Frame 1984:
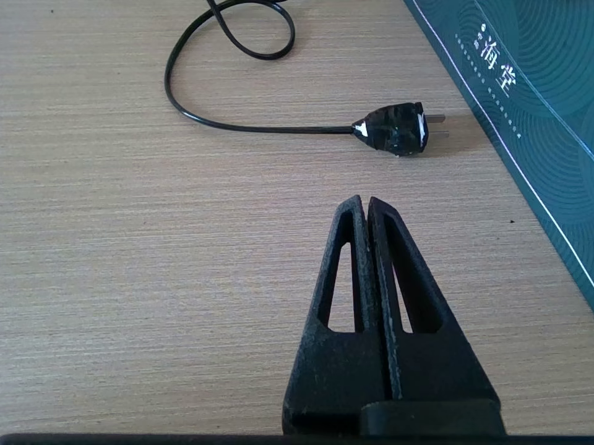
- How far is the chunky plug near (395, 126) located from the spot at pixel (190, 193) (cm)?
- Approx. 12.4 cm.
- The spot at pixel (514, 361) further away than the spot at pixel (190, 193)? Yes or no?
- No.
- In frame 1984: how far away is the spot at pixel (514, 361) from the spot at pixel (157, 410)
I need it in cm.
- Approx. 17.4 cm.
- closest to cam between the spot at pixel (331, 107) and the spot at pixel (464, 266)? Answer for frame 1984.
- The spot at pixel (464, 266).
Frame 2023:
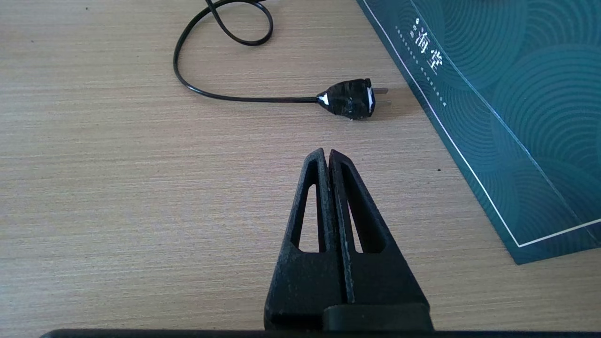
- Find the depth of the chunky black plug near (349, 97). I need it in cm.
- Approx. 22.8 cm.
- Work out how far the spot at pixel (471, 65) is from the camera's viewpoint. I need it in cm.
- Approx. 19.1 cm.
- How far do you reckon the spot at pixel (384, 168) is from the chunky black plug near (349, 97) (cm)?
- Approx. 5.9 cm.
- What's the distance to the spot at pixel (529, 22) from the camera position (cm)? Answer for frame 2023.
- Approx. 14.8 cm.
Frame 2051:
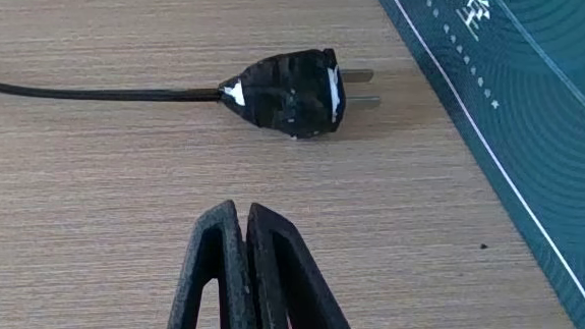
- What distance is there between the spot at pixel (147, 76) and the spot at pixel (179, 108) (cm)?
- Approx. 1.9 cm.
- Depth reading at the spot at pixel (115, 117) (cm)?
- Approx. 24.1 cm.
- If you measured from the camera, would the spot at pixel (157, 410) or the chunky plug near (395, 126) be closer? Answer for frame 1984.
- The spot at pixel (157, 410).
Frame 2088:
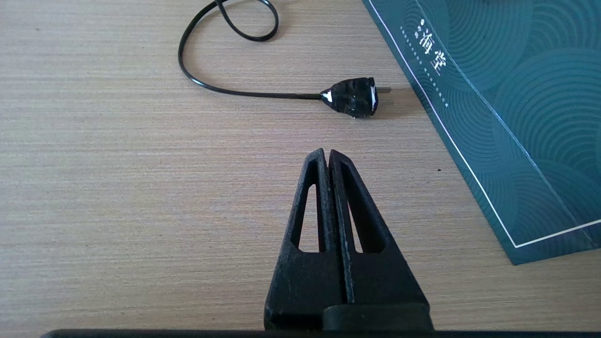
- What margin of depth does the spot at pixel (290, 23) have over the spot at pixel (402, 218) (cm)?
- Approx. 6.4 cm.
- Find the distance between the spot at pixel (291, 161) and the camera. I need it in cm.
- Approx. 22.6 cm.
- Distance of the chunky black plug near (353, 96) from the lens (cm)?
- Approx. 23.0 cm.
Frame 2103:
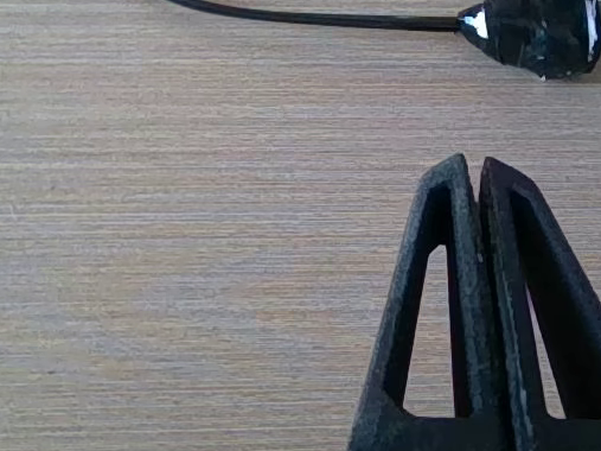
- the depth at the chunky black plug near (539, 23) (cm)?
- Approx. 22.0 cm.
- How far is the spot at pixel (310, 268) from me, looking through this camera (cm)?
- Approx. 21.6 cm.
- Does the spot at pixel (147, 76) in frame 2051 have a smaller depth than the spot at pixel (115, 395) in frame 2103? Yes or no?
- No.
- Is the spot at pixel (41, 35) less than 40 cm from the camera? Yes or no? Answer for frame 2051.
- Yes.
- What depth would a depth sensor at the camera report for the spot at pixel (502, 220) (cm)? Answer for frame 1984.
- Approx. 22.4 cm.
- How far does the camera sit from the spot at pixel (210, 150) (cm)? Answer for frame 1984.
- Approx. 24.7 cm.
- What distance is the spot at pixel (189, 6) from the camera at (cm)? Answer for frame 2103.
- Approx. 25.1 cm.
